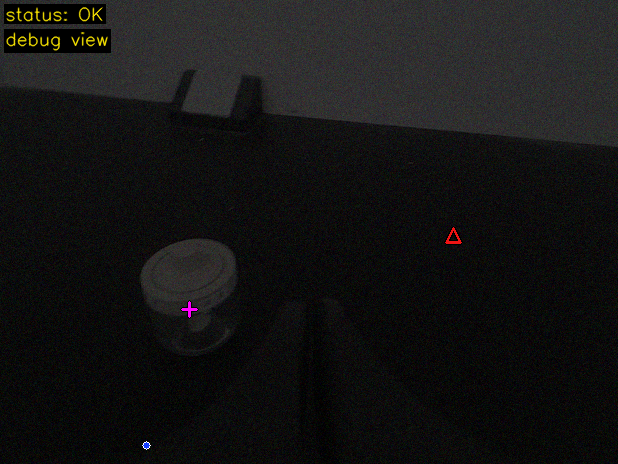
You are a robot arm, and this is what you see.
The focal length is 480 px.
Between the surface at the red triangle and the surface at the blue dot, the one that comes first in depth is the surface at the blue dot.
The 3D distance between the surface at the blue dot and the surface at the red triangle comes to 39.6 cm.
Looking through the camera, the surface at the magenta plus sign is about 38.5 cm away.
